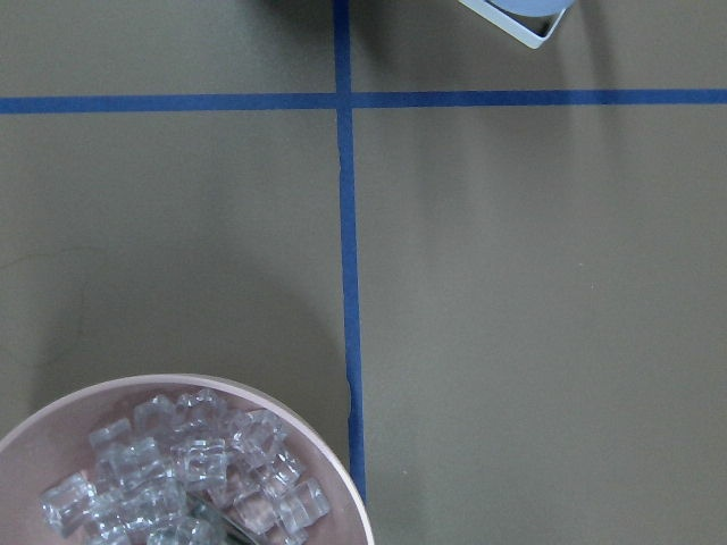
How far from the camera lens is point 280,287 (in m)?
0.34

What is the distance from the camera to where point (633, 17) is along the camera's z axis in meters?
0.35

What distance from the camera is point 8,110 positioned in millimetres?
323

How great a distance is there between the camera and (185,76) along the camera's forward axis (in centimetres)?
33.1

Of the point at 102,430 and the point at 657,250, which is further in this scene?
the point at 657,250

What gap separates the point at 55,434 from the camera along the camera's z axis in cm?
27.0

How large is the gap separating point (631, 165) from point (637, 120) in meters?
0.03

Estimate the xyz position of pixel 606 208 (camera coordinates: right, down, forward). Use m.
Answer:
(0.162, -0.042, 0.354)

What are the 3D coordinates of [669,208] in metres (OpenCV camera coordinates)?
(0.207, -0.043, 0.357)

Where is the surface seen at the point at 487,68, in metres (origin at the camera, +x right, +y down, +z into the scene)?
(0.081, -0.133, 0.345)

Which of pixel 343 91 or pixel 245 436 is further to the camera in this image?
pixel 343 91

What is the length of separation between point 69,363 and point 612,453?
36.2 cm

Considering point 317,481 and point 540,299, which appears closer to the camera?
point 317,481

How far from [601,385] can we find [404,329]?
0.14m

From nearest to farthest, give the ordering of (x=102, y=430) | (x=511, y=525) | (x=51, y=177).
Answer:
(x=102, y=430) < (x=51, y=177) < (x=511, y=525)

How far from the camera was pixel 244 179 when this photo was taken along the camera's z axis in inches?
13.20

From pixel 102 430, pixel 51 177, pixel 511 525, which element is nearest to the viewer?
pixel 102 430

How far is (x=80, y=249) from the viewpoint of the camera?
32.9 cm

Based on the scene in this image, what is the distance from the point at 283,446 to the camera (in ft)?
1.01

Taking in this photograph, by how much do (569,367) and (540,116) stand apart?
6.67 inches

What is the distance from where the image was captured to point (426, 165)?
1.129 feet

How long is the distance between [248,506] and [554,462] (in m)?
0.20

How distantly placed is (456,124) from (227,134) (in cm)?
14.8
